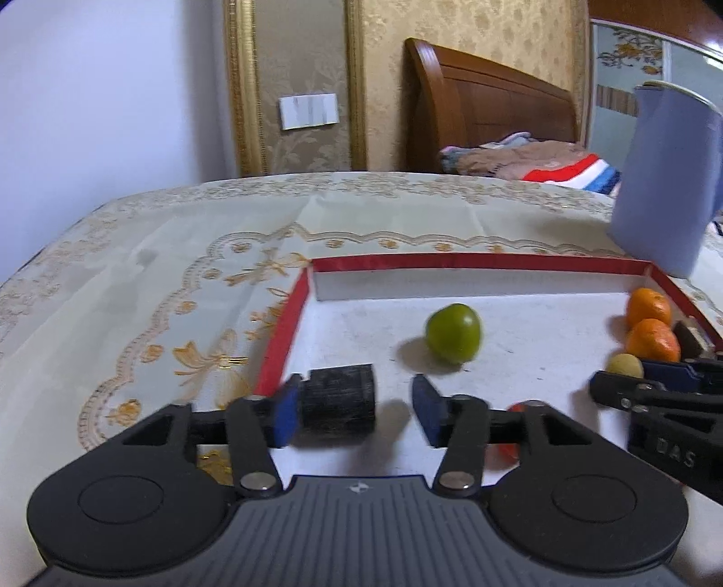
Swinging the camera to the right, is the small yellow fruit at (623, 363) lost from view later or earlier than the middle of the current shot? later
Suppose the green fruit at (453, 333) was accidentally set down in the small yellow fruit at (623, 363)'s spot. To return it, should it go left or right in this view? left
